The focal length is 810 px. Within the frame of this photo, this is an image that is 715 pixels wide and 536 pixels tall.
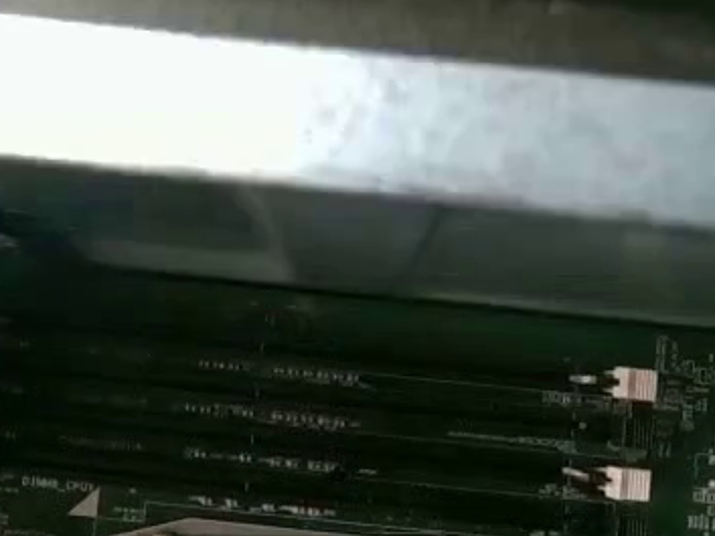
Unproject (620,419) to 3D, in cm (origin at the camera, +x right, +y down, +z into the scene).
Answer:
(5.6, 3.2, 17.1)

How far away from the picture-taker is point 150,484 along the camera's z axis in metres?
0.18

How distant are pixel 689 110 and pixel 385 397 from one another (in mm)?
149

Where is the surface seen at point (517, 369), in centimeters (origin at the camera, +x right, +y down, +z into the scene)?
(3.6, 2.3, 18.2)

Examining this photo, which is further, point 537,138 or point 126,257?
point 126,257

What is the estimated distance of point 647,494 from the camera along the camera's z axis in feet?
0.54

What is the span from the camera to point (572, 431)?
17.7cm

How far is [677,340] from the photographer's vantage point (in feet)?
0.60

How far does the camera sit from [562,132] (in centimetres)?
3.6

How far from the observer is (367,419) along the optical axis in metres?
0.18

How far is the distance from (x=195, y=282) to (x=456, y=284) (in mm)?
60

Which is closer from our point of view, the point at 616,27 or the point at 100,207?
the point at 616,27

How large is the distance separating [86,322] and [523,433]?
10.2cm

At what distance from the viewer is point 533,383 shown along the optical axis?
18.1 cm

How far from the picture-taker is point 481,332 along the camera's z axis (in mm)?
183

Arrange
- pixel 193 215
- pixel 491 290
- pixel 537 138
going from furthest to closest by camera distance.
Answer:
pixel 491 290 → pixel 193 215 → pixel 537 138

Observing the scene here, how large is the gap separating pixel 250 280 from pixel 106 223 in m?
0.04

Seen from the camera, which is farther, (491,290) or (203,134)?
(491,290)

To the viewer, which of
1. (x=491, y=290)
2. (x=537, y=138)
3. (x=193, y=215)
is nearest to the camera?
(x=537, y=138)

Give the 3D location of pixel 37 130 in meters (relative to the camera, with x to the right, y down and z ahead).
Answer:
(-0.014, -0.006, 0.036)

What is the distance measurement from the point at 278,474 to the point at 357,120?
153 millimetres

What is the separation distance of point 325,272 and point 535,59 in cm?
13.5

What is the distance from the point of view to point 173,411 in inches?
7.10
